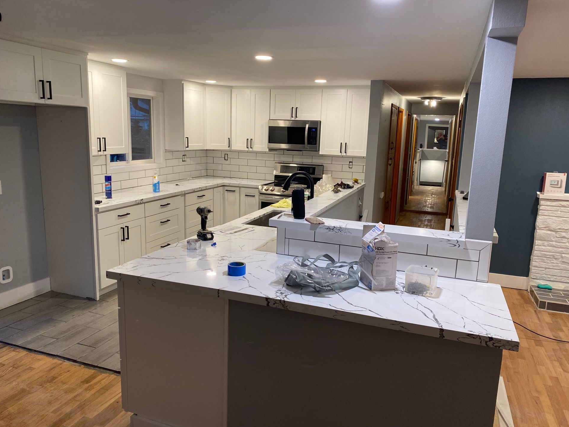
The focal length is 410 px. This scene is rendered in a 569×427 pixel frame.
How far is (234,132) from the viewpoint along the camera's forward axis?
19.3 feet

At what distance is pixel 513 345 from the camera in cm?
140

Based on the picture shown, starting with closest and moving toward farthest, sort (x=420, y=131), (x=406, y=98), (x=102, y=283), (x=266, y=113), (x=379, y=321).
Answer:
(x=379, y=321)
(x=102, y=283)
(x=266, y=113)
(x=406, y=98)
(x=420, y=131)

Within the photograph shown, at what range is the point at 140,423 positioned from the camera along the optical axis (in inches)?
83.4

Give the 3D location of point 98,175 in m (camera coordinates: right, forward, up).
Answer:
(-1.93, 4.31, 0.39)

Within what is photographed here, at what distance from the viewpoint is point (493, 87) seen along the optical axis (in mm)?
1843

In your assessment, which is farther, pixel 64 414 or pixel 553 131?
pixel 553 131

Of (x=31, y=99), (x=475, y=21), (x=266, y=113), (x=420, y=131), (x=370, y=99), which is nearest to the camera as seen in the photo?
(x=475, y=21)

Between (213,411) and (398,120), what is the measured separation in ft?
18.5

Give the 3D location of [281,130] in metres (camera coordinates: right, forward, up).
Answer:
(-0.03, 5.55, 1.11)

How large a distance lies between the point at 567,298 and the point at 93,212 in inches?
179

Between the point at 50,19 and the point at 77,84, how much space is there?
3.67 feet

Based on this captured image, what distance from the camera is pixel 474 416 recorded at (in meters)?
1.55

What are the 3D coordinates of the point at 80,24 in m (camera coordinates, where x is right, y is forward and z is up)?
(-1.23, 2.49, 1.14)

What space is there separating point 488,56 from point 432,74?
2.46 meters

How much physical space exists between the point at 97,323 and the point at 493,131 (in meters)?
3.14

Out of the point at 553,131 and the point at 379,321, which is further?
the point at 553,131

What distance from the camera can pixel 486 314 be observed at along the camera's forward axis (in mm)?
1606

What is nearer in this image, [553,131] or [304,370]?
[304,370]

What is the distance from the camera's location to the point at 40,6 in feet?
7.01

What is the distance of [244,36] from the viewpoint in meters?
2.64

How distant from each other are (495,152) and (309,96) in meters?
3.83

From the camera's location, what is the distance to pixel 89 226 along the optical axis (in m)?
3.65
